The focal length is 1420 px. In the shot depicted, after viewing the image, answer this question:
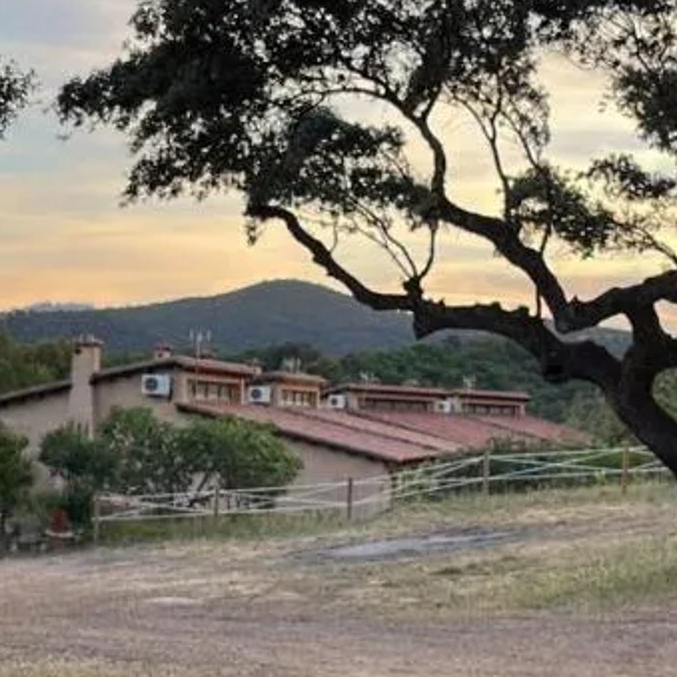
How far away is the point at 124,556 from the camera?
29415 mm

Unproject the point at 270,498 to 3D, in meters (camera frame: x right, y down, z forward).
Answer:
(-1.72, 4.05, 36.01)

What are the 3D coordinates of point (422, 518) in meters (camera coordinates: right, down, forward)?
(1.79, 3.83, 30.16)

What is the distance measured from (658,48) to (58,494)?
2338 centimetres

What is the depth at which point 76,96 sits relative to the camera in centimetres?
1905

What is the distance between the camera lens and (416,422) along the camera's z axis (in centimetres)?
5905

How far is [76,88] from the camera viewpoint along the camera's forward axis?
1903 centimetres

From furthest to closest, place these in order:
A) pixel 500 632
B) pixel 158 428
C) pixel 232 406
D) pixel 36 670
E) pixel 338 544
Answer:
pixel 232 406
pixel 158 428
pixel 338 544
pixel 500 632
pixel 36 670

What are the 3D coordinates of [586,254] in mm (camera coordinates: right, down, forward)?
(3280, -1112, 18737)

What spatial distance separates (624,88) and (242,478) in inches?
796

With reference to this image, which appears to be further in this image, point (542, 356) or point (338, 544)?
point (338, 544)

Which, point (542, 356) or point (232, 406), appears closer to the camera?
point (542, 356)

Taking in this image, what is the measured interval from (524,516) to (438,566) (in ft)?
23.4

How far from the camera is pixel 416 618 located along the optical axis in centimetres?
1687

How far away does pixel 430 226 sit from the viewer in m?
18.1

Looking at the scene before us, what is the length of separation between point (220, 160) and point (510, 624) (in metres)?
7.24

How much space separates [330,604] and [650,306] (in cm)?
570

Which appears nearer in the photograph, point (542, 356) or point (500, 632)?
point (500, 632)

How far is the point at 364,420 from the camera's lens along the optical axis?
54.3 meters

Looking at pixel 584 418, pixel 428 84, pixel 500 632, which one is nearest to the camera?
pixel 500 632

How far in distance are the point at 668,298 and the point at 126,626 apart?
7801mm

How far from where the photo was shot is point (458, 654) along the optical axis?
13.2 meters

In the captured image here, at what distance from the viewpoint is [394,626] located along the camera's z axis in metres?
16.2
